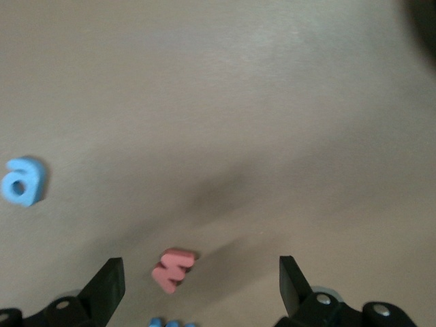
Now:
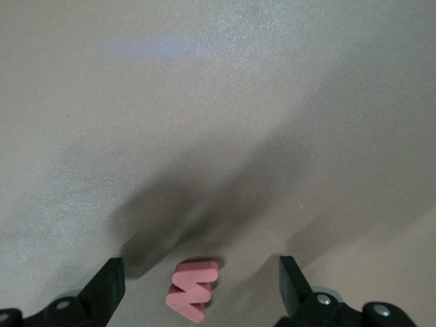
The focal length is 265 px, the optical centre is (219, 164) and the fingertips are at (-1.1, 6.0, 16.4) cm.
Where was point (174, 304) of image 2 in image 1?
[156, 276]
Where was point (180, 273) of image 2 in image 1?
[167, 256]
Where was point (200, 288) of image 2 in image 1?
[178, 269]
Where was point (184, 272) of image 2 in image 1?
[170, 256]
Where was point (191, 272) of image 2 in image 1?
[175, 257]
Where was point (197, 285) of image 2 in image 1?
[177, 266]
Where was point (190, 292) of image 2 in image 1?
[170, 270]
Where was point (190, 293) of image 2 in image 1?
[170, 271]
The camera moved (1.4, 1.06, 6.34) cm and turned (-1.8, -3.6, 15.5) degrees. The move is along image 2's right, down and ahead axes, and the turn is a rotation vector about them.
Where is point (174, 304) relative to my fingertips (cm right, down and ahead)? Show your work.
In image 1: (156, 276)
Lens distortion: small
Without the rotation = (156, 276) rotated by (1.8, 3.6, -15.5) degrees = (204, 276)
Disparity in x = 204 - 174 = 30 px
Pixels from centre = 204 - 219 = -15 px
Depth = (focal length · move right - pixels from centre · move ahead) / disparity = (265 · 1.4 - (-15) · 6.34) / 30 = (371 - (-95.1)) / 30 = 466.1 / 30 = 15.5 cm
Right of the camera = (x - centre x) · depth / focal length = (174 - 219) · 15.5 / 265 = -2.6 cm
Down from the camera = (y - centre y) · depth / focal length = (304 - 164) · 15.5 / 265 = 8.2 cm
From the fingertips = (right, down, depth) - fingertips = (-2.6, 8.2, 15.5) - (-1.1, 6.0, 16.4) = (-1.5, 2.2, -0.9) cm
Is that point where the fingertips would close? no
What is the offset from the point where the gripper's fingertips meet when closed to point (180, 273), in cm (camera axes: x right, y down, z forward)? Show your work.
In image 1: (167, 256)
Lens distortion: small
Without the rotation = (167, 256) rotated by (1.8, 3.6, -15.5) degrees = (209, 254)
Disparity in x = 209 - 180 = 29 px
Pixels from centre = 209 - 219 = -10 px
Depth = (focal length · move right - pixels from centre · move ahead) / disparity = (265 · 1.4 - (-10) · 6.34) / 29 = (371 - (-63.4)) / 29 = 434.4 / 29 = 15.0 cm
Right of the camera = (x - centre x) · depth / focal length = (180 - 219) · 15.0 / 265 = -2.2 cm
Down from the camera = (y - centre y) · depth / focal length = (273 - 164) · 15.0 / 265 = 6.2 cm
From the fingertips = (right, down, depth) - fingertips = (-2.2, 6.2, 15.0) - (-1.1, 6.0, 16.4) = (-1.1, 0.2, -1.4) cm
Is that point where the fingertips would close? yes
